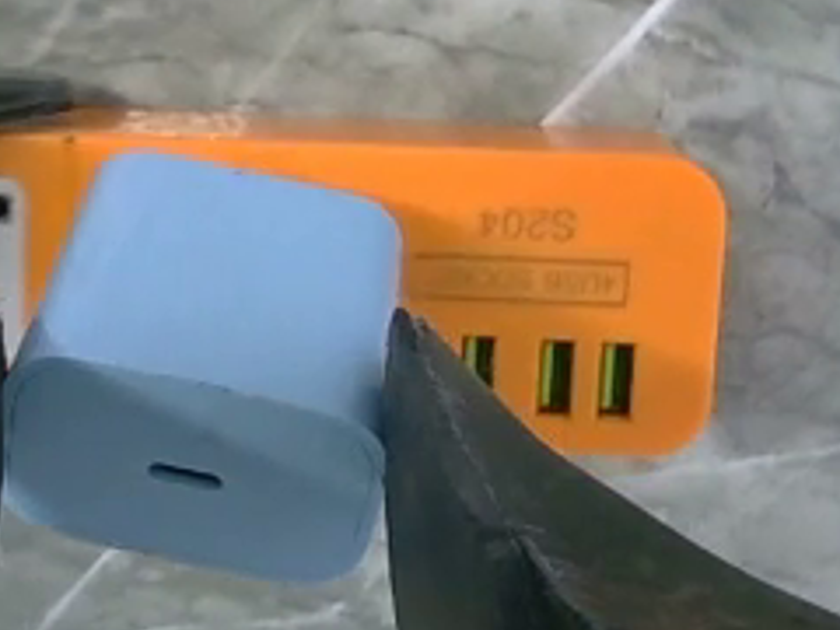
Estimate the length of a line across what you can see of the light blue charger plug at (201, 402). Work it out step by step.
Physical size ≈ 4.9 cm
Edge pixels: (171, 556), (248, 171)
Size in the image = √((248 - 171)² + (556 - 171)²) = 393 px
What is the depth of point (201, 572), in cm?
26.3
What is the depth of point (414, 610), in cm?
11.6
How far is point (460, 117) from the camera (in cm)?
24.4
